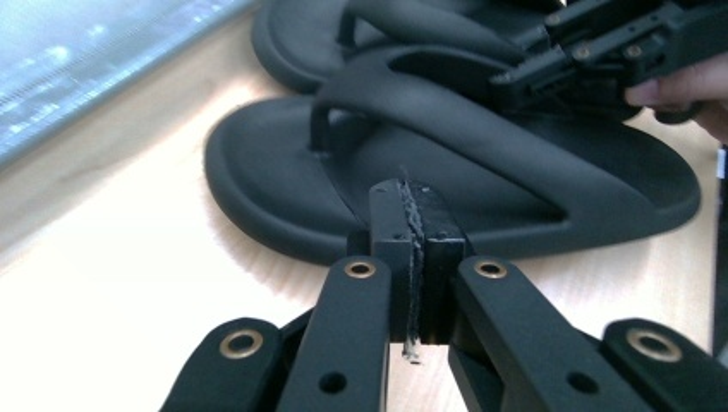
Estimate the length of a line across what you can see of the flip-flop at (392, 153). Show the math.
Real size ≈ 25.5 cm
Endpoints: (206, 158), (666, 146)
Size in pixels = √((666 - 206)² + (158 - 146)²) = 460 px
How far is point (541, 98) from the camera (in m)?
0.20
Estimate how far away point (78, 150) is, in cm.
18.9
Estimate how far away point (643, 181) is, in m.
0.20
